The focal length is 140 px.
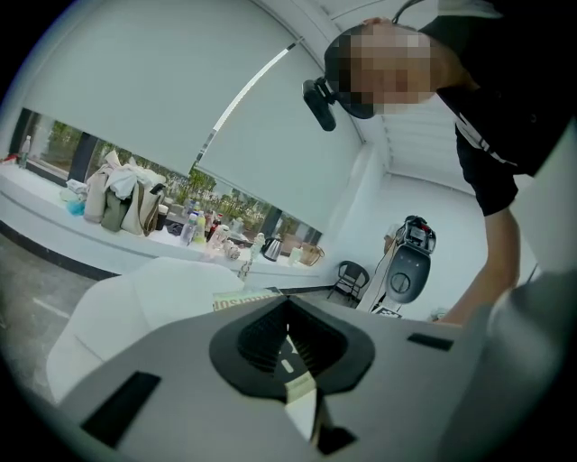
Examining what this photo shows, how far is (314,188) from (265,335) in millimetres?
1360

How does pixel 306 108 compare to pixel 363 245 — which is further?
pixel 363 245

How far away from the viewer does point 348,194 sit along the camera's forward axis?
5.487ft

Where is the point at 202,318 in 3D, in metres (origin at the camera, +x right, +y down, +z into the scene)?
(-0.049, 0.050, 0.062)

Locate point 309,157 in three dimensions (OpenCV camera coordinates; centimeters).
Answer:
(19.8, -66.9, 114.6)

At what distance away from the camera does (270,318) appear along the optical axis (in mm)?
81

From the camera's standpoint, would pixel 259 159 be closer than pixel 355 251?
Yes

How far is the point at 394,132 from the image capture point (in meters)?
1.635

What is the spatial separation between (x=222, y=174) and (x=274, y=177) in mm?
397

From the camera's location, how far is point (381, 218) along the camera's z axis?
2138 millimetres

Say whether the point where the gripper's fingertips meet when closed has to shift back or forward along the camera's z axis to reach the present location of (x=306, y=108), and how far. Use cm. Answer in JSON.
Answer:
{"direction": "forward", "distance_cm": 82.0}

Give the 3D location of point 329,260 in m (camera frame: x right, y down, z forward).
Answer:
(0.551, 0.395, 1.743)

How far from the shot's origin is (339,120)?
117.0 cm

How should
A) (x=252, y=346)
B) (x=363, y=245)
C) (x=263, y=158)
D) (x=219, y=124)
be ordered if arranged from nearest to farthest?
(x=252, y=346)
(x=219, y=124)
(x=263, y=158)
(x=363, y=245)

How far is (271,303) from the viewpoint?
0.090 metres

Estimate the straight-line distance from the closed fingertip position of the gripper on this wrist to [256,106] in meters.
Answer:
1.119

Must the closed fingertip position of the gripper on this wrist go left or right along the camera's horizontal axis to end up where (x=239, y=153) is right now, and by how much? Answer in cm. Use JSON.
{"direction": "left", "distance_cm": 33.2}

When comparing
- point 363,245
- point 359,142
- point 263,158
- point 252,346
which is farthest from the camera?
point 363,245

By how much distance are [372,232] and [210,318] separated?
2616 mm

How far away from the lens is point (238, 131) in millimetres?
744

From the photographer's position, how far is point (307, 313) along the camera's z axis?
0.078 meters

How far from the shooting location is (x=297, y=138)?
3.301 ft

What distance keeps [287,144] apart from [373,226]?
2.042m

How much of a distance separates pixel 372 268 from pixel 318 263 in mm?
1196

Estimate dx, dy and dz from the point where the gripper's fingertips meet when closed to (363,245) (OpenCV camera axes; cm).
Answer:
(132.6, 21.5, 209.8)

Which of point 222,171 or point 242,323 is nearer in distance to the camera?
point 242,323

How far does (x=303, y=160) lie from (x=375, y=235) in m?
1.868
